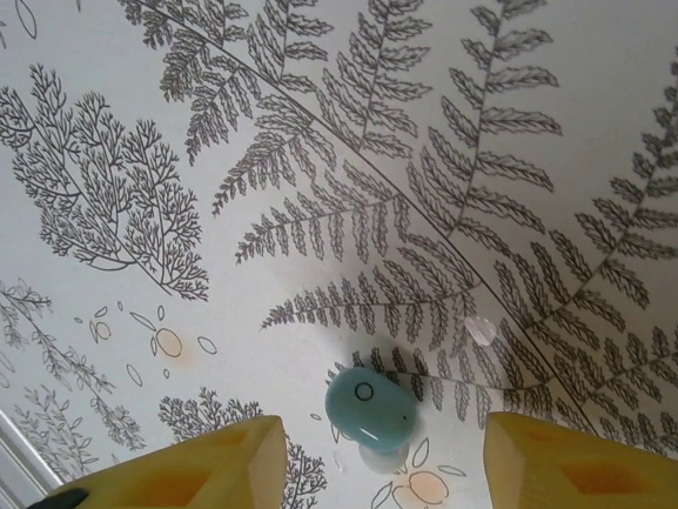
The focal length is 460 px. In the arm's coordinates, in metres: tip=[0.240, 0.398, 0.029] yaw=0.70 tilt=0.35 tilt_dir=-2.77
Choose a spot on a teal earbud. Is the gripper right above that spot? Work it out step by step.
Teal earbud: at (369, 408)
Spot straight below the gripper: (398, 408)
Error right in the picture: about -0.006 m
Error up in the picture: about 0.000 m
Picture right, in the arm's axes = (cos(yaw), sin(yaw)) = (cos(0.70), sin(0.70)) = (0.765, 0.644)
Picture up, in the arm's axes = (-sin(yaw), cos(yaw)) = (-0.644, 0.765)
Move = error right * picture right + error up * picture up = -0.006 * (0.765, 0.644) + 0.000 * (-0.644, 0.765) = (-0.005, -0.004) m
Goal = tip + move = (0.240, 0.398) + (-0.005, -0.004) = (0.235, 0.394) m
Distance to move = sqrt((-0.005)^2 + (-0.004)^2) = 0.006 m
Lined up (within 0.02 m)? 0.006 < 0.02, so yes
